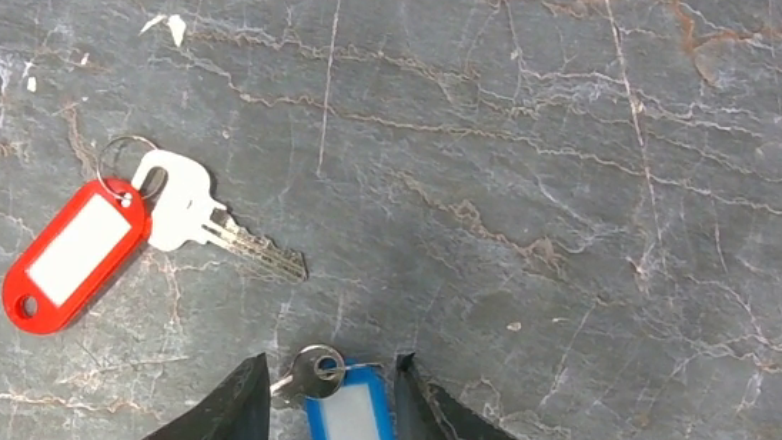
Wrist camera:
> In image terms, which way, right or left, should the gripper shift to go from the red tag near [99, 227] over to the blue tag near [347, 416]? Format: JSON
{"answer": "right"}
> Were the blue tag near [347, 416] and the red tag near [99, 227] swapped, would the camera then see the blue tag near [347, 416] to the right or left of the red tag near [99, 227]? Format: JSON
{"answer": "left"}
